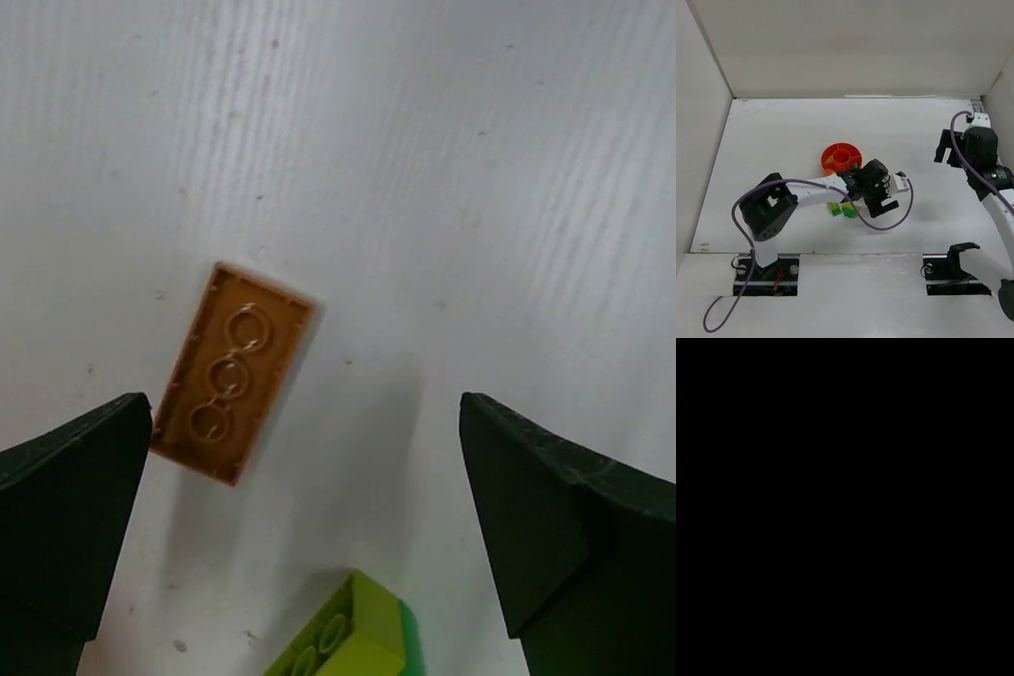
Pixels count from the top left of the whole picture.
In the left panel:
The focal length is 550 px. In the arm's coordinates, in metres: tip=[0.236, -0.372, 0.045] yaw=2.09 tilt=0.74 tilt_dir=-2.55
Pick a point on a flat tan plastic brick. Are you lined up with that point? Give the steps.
Flat tan plastic brick: pixel (232, 372)
Where the gripper would land if lowered straight down: (311, 382)
Offset right in the image ≈ -0.024 m
Offset up in the image ≈ 0.004 m
Image right, in the arm's axes = (cos(yaw), sin(yaw)) = (cos(2.09), sin(2.09)) = (-0.496, 0.868)
Image up, in the arm's axes = (-sin(yaw), cos(yaw)) = (-0.868, -0.496)
Move = offset right × image right + offset up × image up = -0.024 × (-0.496, 0.868) + 0.004 × (-0.868, -0.496) = (0.008, -0.023) m
Goal = tip + move = (0.236, -0.372) + (0.008, -0.023) = (0.244, -0.395) m
Length of the move = √(0.008² + (-0.023)²) = 0.024 m
Lined up (within 0.02 m)? 0.024 ≥ 0.02, so no
